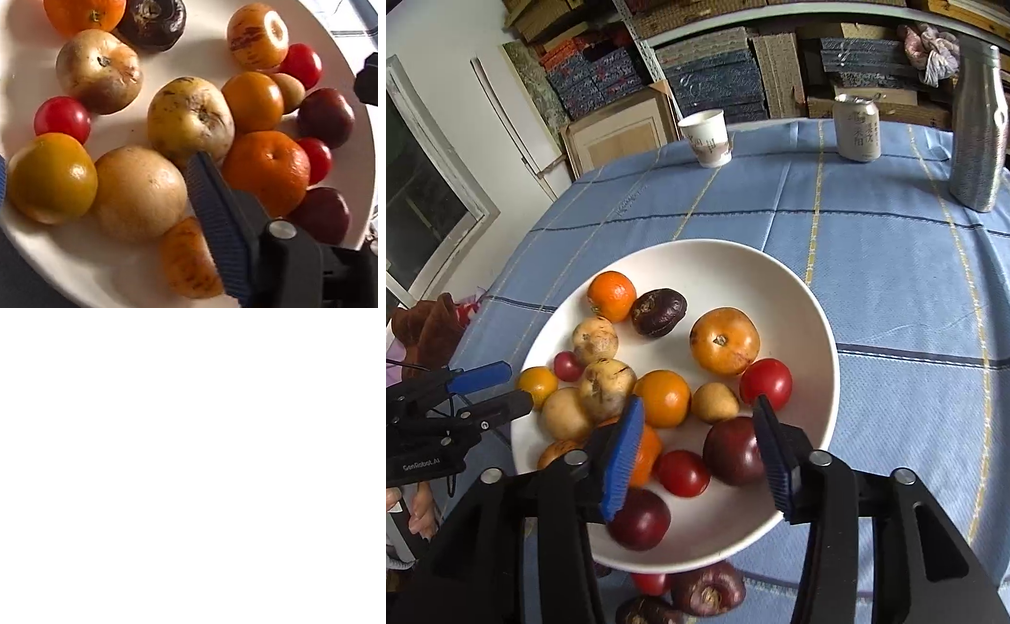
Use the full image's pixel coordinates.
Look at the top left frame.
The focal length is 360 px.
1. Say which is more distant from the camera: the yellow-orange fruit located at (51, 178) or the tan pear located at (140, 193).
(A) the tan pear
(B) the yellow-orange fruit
A
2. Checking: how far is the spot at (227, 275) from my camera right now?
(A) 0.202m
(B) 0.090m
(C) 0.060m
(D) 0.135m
B
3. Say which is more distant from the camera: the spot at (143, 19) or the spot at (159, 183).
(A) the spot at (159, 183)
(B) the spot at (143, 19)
B
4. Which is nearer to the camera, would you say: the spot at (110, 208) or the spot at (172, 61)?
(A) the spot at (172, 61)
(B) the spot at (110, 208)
B
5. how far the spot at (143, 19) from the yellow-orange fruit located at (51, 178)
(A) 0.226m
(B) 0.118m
B
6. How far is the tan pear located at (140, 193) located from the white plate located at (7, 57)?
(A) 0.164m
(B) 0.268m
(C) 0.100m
C
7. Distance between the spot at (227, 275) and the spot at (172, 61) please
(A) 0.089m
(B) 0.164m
B
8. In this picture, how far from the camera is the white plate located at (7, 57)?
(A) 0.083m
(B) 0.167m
B
